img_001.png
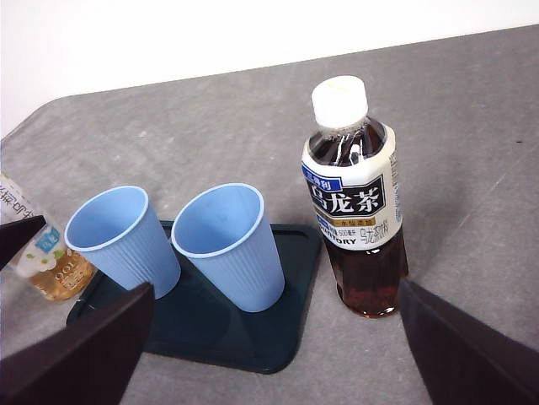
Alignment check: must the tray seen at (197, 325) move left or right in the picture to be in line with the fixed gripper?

Right

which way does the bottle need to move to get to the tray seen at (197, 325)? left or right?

Left

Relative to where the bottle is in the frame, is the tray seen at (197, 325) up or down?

Down

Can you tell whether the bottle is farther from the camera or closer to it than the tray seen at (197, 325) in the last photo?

Closer

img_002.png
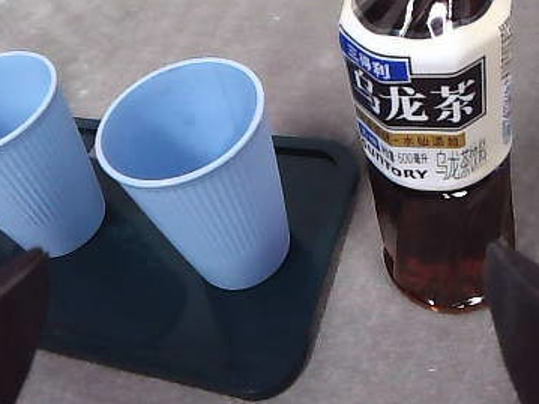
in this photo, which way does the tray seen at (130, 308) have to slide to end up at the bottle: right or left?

Right

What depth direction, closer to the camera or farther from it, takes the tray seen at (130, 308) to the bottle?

Closer

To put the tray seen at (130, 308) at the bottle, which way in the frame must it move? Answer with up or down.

Up

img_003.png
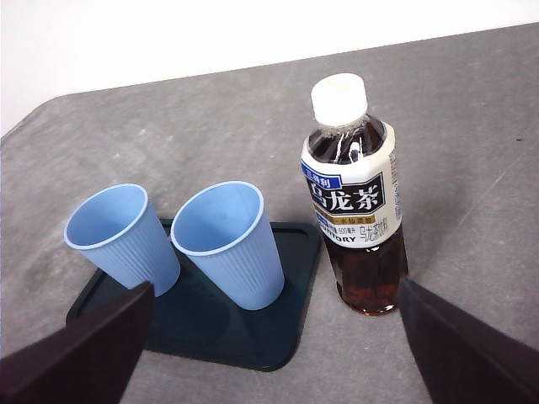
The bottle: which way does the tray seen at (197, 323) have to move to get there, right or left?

Right

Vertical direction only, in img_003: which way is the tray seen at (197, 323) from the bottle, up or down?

Down

